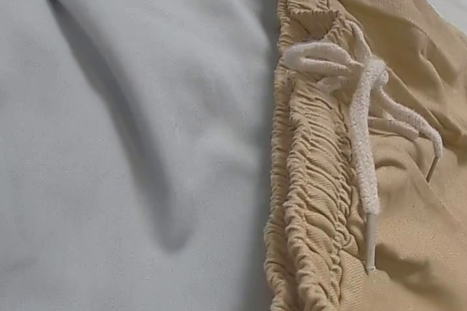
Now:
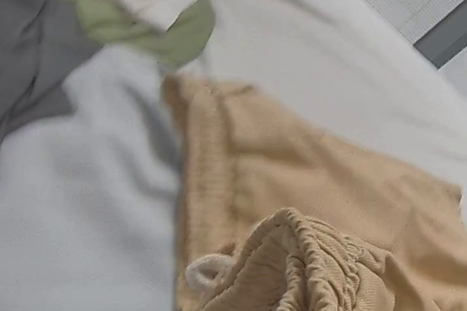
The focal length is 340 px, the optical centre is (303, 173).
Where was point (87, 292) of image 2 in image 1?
[185, 35]
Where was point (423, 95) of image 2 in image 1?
out of view
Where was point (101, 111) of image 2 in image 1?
out of view
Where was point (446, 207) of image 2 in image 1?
out of view
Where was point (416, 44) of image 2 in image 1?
out of view
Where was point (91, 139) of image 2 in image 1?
out of view
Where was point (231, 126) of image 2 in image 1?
out of view
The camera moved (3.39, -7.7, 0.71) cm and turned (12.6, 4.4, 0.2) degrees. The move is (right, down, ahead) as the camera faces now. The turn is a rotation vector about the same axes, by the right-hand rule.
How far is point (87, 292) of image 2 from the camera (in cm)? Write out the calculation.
In image 1: (185, 35)
Lens distortion: too large to triangulate
Estimated depth ~ 12.5 cm
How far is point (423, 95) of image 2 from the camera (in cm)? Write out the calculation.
In image 1: out of view, so can't triangulate
Estimated depth ~ 83.4 cm
